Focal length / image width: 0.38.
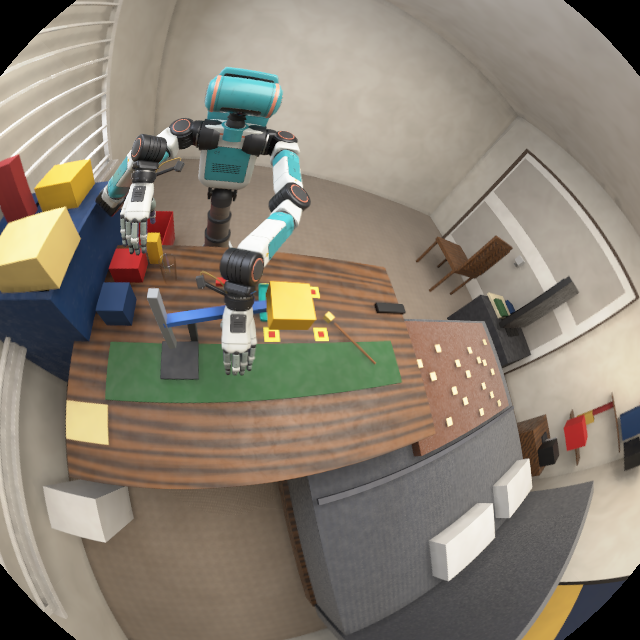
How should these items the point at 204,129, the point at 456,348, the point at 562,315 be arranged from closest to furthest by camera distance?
the point at 204,129 → the point at 456,348 → the point at 562,315

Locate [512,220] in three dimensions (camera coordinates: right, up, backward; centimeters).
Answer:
(270.1, 139.6, -244.2)

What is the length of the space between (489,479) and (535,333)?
210.7cm

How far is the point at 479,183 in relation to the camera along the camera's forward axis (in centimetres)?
294.5

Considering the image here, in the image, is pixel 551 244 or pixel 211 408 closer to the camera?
pixel 211 408

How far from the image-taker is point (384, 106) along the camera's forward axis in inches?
83.60

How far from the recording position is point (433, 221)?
13.090 ft

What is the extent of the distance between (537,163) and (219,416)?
4276 millimetres

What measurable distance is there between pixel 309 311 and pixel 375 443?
63.3 cm

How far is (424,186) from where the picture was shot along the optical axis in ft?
11.153

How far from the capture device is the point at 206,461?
0.591 m

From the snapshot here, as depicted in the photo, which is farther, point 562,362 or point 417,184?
point 417,184

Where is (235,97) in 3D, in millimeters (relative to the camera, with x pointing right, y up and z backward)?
(-251, 660, -471)

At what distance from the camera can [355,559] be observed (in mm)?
714

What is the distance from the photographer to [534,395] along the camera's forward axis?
224.2cm

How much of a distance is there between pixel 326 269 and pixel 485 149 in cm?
400.6

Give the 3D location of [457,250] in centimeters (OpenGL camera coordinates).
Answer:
(175.1, 88.5, -265.8)

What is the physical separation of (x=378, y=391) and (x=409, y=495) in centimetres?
65.4

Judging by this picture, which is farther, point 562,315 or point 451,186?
point 451,186

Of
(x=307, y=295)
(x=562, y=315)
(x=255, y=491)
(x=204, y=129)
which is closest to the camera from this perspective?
(x=307, y=295)

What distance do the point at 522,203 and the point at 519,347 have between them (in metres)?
1.984

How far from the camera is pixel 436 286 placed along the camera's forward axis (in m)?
2.662

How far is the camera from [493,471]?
122.2cm
